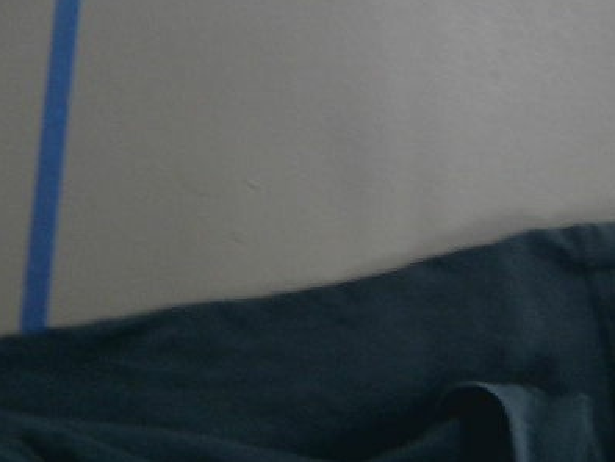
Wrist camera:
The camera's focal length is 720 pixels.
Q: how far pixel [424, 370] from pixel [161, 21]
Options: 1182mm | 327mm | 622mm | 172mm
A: 172mm
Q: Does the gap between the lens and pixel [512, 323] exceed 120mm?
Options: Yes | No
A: Yes
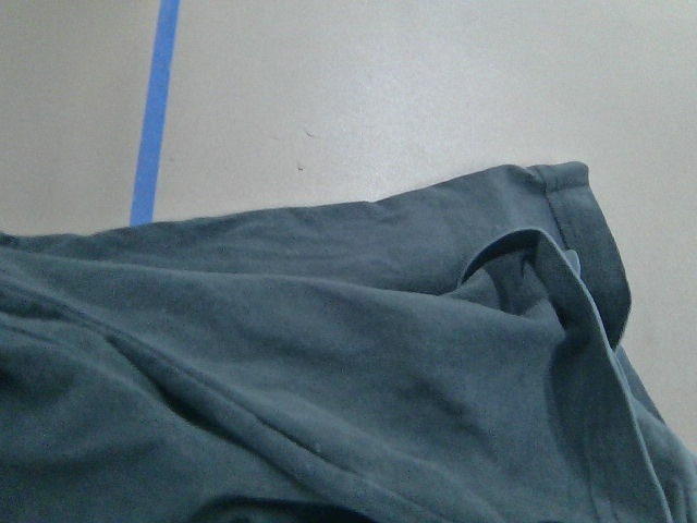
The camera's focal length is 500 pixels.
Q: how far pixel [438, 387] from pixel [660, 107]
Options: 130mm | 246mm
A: 246mm
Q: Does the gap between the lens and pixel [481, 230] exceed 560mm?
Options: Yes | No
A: No
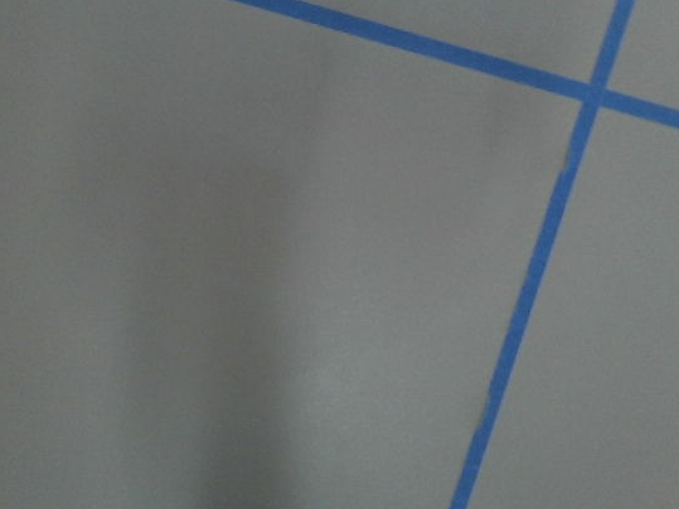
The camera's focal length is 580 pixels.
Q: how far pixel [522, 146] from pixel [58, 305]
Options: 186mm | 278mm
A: 278mm
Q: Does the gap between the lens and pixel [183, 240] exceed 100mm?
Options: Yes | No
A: Yes
